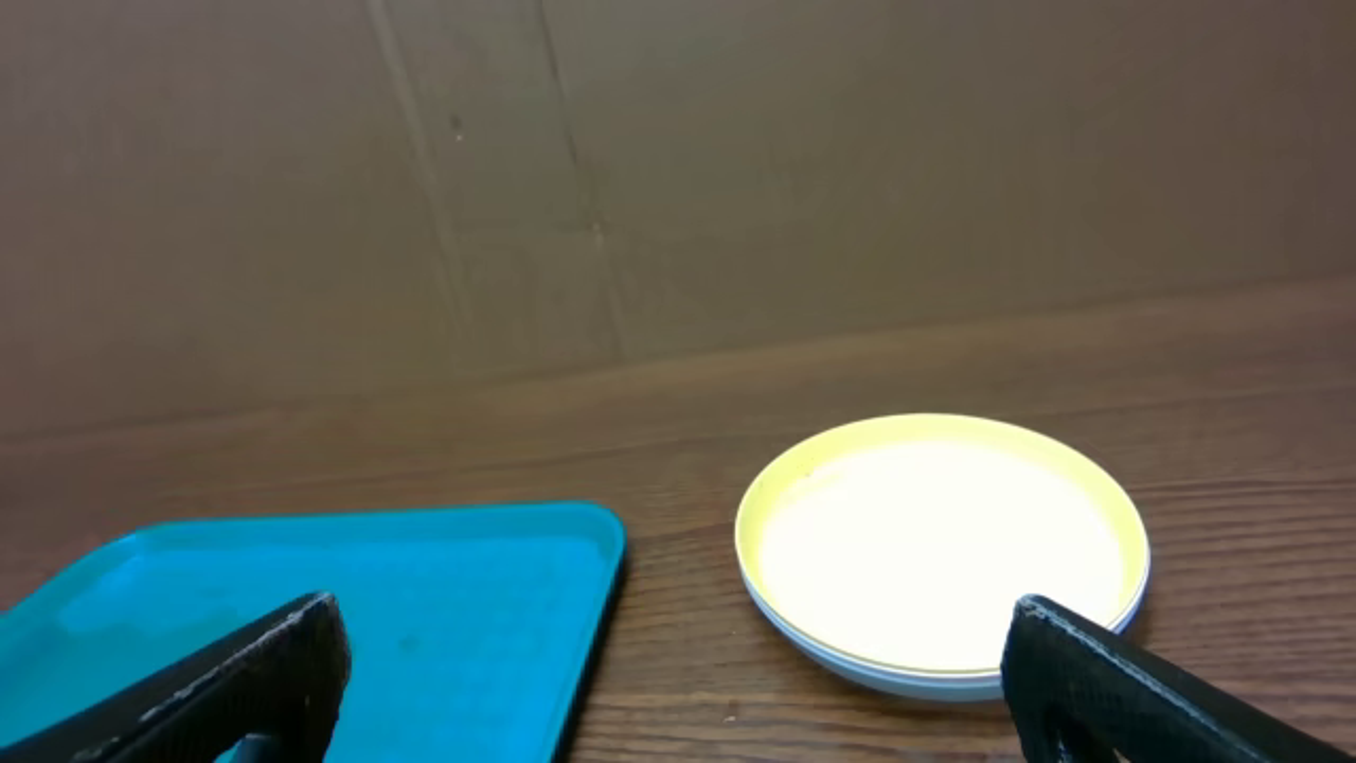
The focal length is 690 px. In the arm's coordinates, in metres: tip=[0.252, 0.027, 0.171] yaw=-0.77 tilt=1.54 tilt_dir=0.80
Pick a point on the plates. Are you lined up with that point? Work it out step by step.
Plates: pixel (943, 549)
Where the gripper would land, going straight down: below the picture
Offset right in the picture ≈ 0.104 m
Offset up in the picture ≈ 0.201 m
Picture right, in the arm's axes = (cos(yaw), sin(yaw)) = (cos(-0.77), sin(-0.77)) = (0.718, -0.696)
Picture up, in the arm's axes = (-sin(yaw), cos(yaw)) = (0.696, 0.718)
Move = offset right × picture right + offset up × picture up = 0.104 × (0.718, -0.696) + 0.201 × (0.696, 0.718) = (0.215, 0.072) m
New position = tip + move = (0.252, 0.027) + (0.215, 0.072) = (0.467, 0.099) m
Length of the move = √(0.215² + 0.072²) = 0.227 m
Lined up (within 0.02 m)? 0.227 ≥ 0.02, so no
